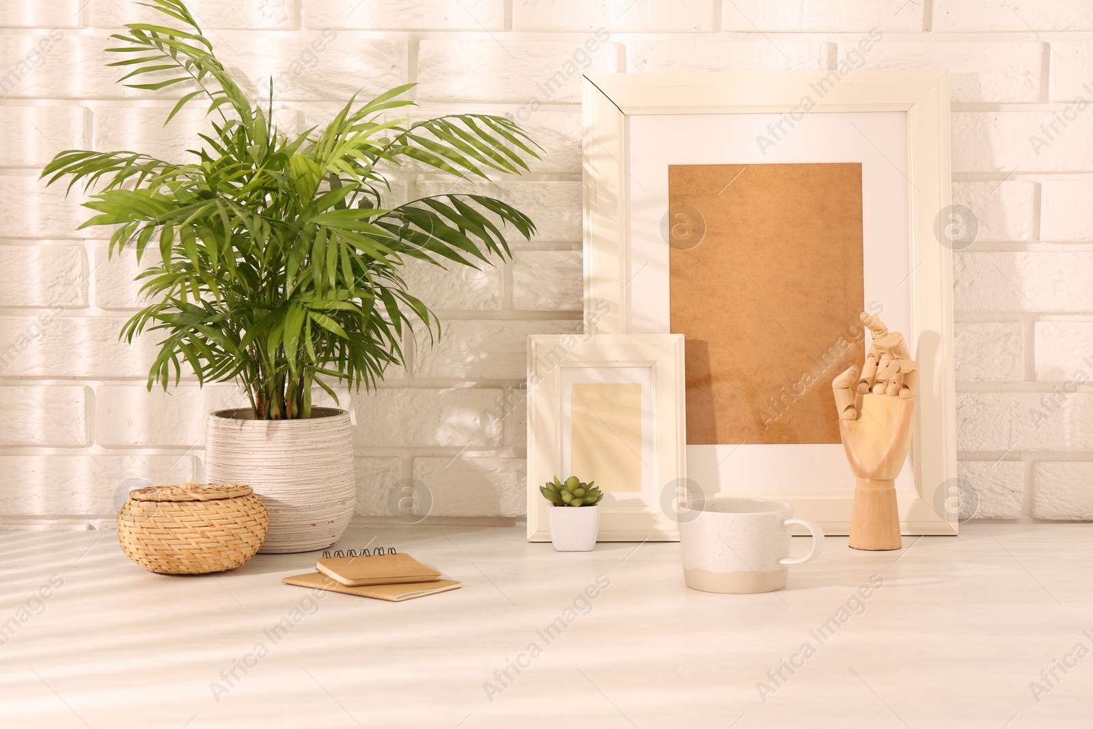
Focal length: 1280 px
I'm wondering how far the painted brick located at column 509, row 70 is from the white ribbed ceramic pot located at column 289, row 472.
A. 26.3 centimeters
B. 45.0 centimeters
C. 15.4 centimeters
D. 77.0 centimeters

B

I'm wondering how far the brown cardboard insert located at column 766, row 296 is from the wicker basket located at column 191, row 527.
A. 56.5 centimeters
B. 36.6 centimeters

A

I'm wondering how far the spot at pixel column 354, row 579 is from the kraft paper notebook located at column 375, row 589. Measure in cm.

1.8 centimeters

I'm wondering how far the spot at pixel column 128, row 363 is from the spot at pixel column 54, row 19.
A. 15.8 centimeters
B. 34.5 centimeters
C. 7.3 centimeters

B

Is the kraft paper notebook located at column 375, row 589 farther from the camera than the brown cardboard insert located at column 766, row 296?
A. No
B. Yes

A

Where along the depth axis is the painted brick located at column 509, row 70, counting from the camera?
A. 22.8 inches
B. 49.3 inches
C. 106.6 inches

B

